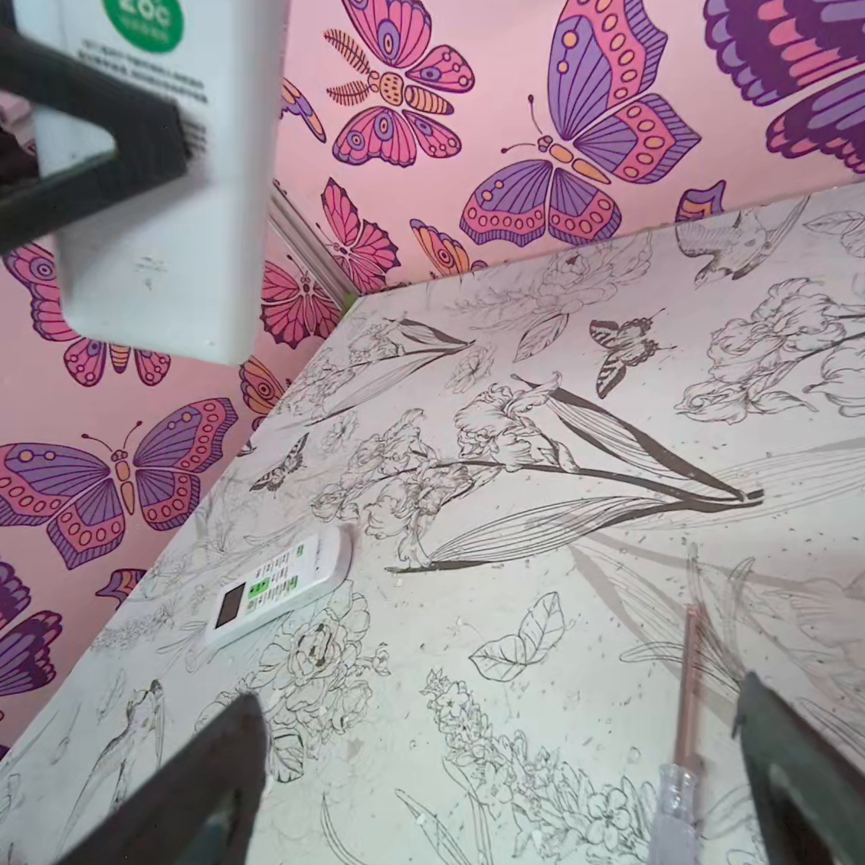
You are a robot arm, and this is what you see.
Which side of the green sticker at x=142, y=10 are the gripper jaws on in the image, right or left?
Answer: right
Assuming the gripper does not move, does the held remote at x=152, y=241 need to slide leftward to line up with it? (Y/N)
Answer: N
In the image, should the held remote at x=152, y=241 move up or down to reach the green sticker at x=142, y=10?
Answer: up
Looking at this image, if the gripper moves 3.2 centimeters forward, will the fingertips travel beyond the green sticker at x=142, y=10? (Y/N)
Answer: N
